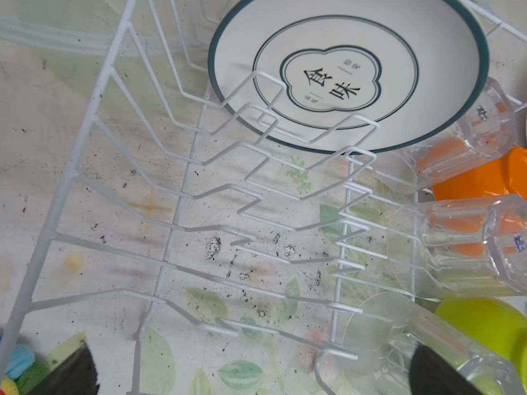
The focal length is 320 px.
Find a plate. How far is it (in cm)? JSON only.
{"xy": [372, 44], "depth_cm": 19.9}
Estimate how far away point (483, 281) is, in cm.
23.0
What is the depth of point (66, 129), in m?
0.247
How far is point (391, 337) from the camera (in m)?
0.229
